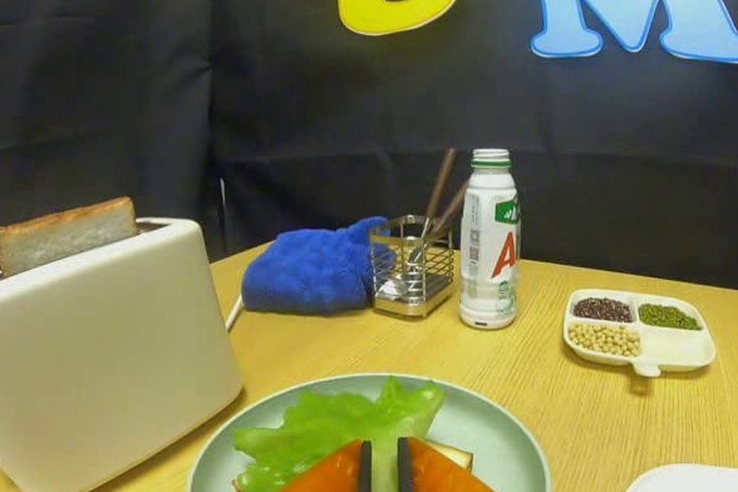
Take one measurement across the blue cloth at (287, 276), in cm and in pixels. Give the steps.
Real size ≈ 16.1 cm
Endpoints: (241, 285), (371, 262)
Size in pixels = √((371 - 241)² + (285 - 262)²) = 132 px
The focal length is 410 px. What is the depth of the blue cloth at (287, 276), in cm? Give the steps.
Depth = focal length × real size / size in pixels = 410 × 16.1 / 132 = 50.0 cm
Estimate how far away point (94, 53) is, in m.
0.634
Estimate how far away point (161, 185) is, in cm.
91.0
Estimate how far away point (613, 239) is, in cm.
56.4
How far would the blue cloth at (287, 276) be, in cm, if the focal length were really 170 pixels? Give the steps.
Depth = focal length × real size / size in pixels = 170 × 16.1 / 132 = 20.7 cm
